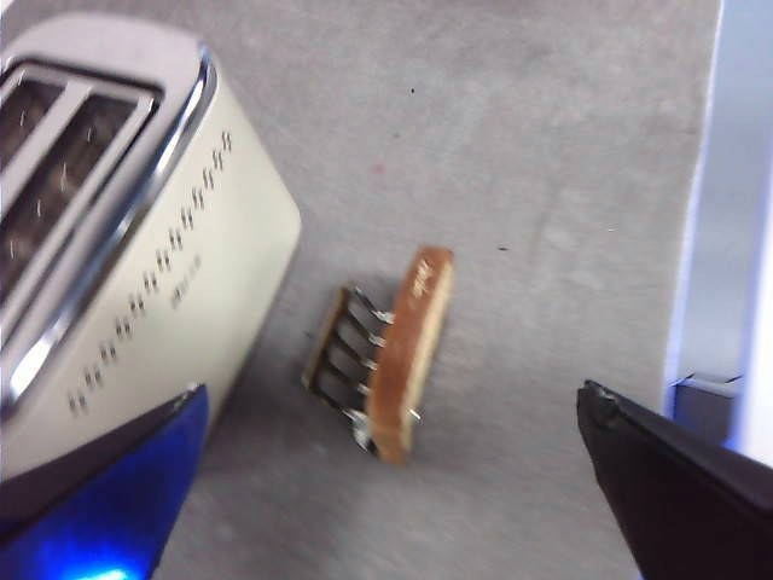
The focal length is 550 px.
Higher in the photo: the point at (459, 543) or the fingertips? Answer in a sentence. The fingertips are higher in the photo.
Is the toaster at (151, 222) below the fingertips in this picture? No.
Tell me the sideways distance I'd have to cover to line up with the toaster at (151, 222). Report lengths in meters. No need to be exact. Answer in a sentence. The arm's lateral step to align the jaws with the toaster at (151, 222) is 0.13 m to the left.
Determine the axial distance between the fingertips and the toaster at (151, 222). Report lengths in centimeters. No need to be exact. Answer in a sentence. The forward distance from the fingertips along the approach axis to the toaster at (151, 222) is 16 cm.
